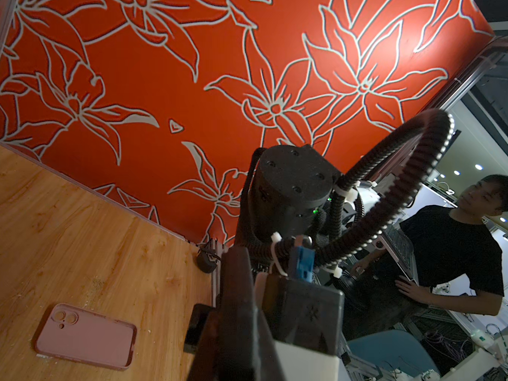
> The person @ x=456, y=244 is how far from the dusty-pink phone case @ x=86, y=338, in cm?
Estimated: 164cm.
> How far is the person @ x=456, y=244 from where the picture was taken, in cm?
Roughly 128cm from the viewpoint.
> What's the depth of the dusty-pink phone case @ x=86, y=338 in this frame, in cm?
Roughly 42cm from the viewpoint.
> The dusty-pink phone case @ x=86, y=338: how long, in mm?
Roughly 154mm at its longest.
